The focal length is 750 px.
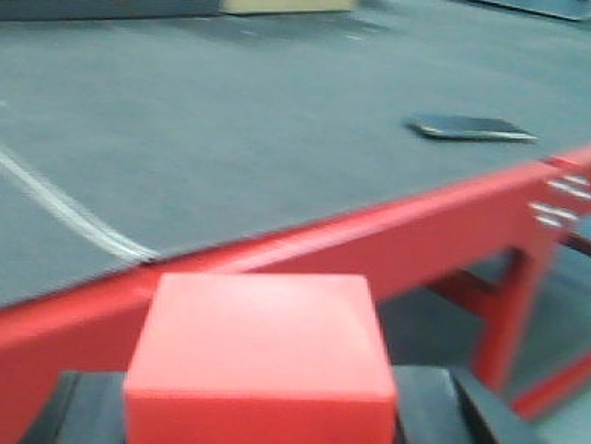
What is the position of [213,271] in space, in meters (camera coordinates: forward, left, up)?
(0.633, 0.069, -0.042)

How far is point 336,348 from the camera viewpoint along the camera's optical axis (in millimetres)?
104

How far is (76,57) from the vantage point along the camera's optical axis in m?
1.220

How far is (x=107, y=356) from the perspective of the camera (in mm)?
514

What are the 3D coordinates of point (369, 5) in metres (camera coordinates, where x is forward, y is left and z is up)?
(2.006, -0.196, 0.574)

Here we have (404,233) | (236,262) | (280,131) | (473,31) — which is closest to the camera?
(236,262)

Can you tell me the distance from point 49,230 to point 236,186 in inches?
8.43

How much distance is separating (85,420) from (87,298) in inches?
19.48

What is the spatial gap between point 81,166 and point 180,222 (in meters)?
0.164

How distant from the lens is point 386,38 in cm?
160.8

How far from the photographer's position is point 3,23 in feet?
4.410

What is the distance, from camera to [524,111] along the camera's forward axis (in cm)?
117.7

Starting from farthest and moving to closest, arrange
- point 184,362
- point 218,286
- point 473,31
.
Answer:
point 473,31 → point 218,286 → point 184,362

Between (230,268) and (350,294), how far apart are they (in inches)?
20.60

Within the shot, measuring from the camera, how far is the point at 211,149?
88.9 cm

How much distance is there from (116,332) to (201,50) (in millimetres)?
882

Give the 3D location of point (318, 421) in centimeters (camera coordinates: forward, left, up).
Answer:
(9.6, -0.3, -2.5)

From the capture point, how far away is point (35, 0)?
134.6 centimetres

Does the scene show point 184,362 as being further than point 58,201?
No

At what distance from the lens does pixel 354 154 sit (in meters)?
0.930

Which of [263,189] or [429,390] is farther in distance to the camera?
[263,189]

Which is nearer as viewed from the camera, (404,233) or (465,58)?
(404,233)

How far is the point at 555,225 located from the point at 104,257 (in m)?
0.560
